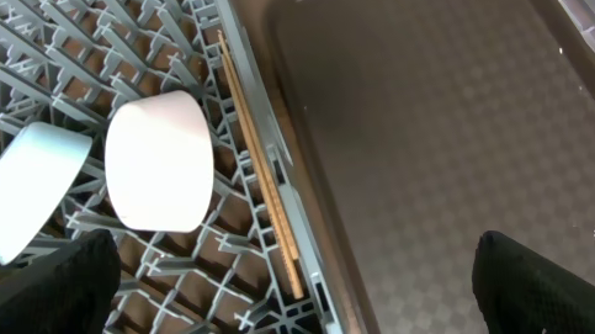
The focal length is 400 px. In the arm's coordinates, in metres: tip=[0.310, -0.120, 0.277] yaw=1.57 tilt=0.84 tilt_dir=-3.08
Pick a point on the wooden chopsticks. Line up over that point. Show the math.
Wooden chopsticks: pixel (256, 168)
Going straight down, the gripper lands at: (307, 267)
Offset right in the image ~ -0.048 m
Offset up in the image ~ 0.086 m
Image right, in the arm's axes = (cos(yaw), sin(yaw)) = (cos(1.57), sin(1.57)) = (0.001, 1.000)
Image up, in the arm's axes = (-sin(yaw), cos(yaw)) = (-1.000, 0.001)
Move = offset right * image right + offset up * image up = -0.048 * (0.001, 1.000) + 0.086 * (-1.000, 0.001) = (-0.086, -0.048) m
Target = tip + move = (0.310, -0.120) + (-0.086, -0.048) = (0.224, -0.168) m
Distance to move = sqrt((-0.086)**2 + (-0.048)**2) = 0.098 m
Lined up to begin with (within 0.02 m)? 0.098 >= 0.02, so no
